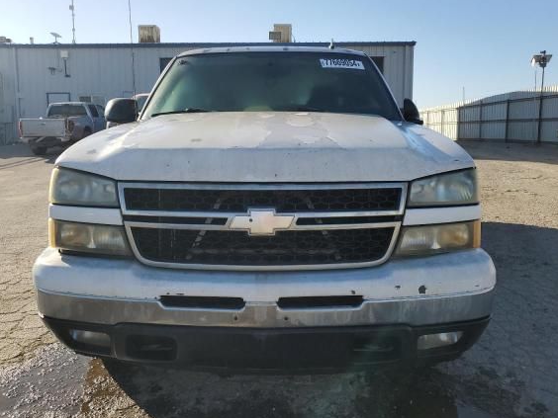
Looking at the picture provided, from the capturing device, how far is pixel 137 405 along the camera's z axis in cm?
259

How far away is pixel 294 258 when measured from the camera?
211 centimetres

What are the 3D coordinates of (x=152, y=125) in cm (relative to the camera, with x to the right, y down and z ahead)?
(-74, -50, 290)

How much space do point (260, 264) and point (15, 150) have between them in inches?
906

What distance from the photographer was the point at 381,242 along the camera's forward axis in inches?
84.4

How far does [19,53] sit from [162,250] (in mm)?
28004

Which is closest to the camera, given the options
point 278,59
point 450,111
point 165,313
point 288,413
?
point 165,313

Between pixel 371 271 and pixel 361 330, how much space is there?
0.25 meters

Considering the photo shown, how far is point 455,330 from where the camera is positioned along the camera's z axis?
83.2 inches

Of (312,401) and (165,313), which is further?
(312,401)

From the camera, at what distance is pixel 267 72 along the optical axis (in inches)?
144

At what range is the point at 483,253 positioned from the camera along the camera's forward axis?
2.26m

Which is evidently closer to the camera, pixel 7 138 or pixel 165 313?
pixel 165 313

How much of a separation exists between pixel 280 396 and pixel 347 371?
0.69 m

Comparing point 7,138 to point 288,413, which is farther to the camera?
point 7,138

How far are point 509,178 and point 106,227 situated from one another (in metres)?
11.0

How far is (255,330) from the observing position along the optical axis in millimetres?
2003

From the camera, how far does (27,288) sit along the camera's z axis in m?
4.28

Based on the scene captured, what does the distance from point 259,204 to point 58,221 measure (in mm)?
933

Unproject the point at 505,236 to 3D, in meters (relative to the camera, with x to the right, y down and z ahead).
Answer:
(2.71, 0.33, 5.88)

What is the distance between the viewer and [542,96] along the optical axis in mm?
24751

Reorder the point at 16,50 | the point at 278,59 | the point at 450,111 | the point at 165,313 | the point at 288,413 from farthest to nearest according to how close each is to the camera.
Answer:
1. the point at 450,111
2. the point at 16,50
3. the point at 278,59
4. the point at 288,413
5. the point at 165,313

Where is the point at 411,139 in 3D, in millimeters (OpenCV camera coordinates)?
(665, -349, 2468)
